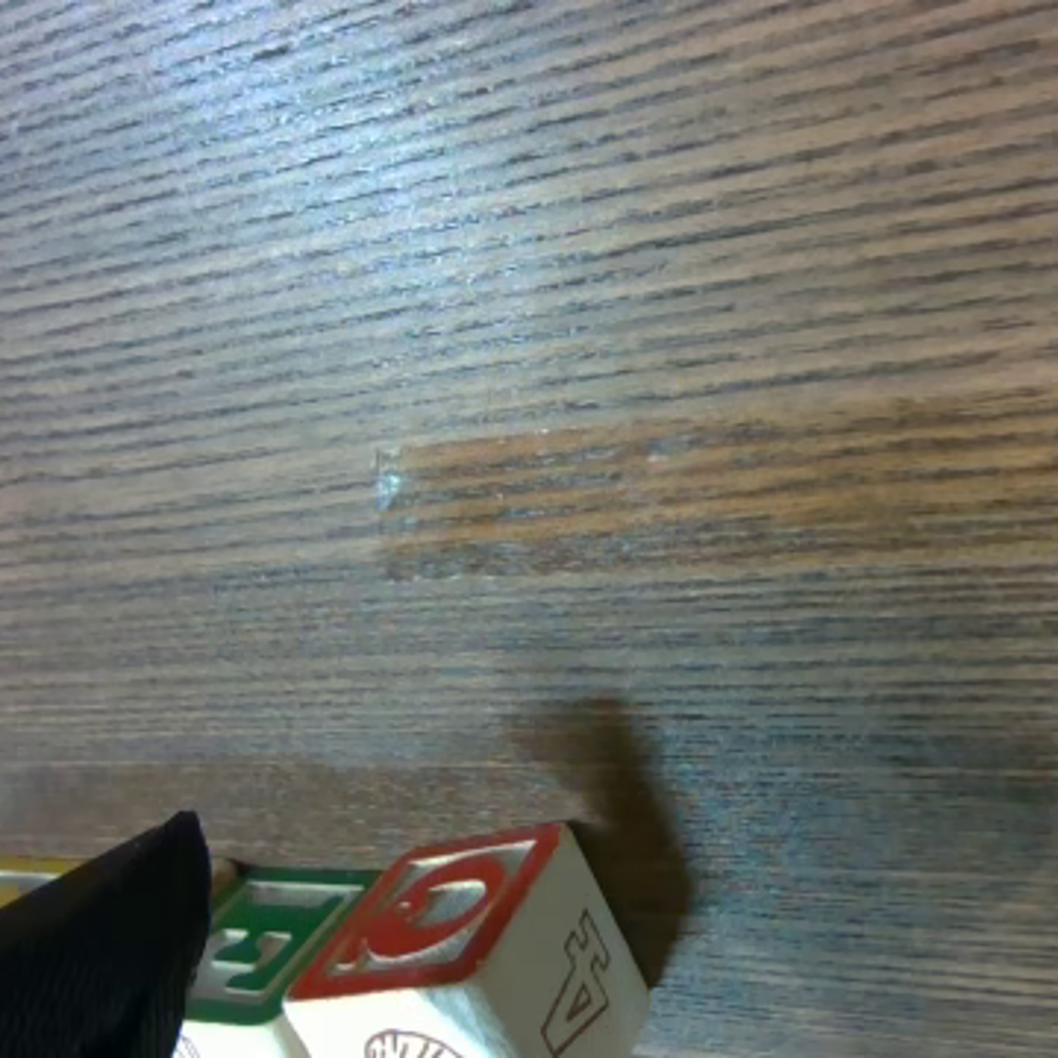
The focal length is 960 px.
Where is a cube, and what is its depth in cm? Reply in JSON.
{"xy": [477, 968], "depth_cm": 10.5}
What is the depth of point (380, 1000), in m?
0.106
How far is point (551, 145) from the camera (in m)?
0.100
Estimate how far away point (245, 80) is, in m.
0.107
